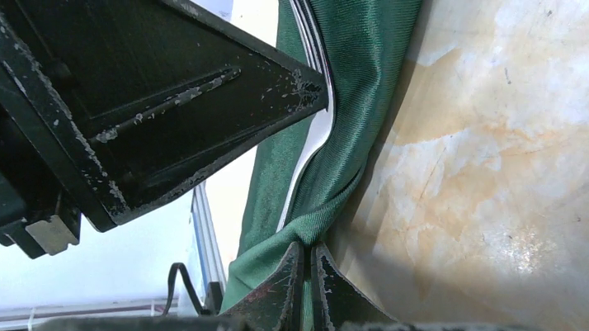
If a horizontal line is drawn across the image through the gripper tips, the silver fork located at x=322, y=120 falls above it.
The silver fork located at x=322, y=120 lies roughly 54 mm from the fingertips.
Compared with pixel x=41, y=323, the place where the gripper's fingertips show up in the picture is higher.
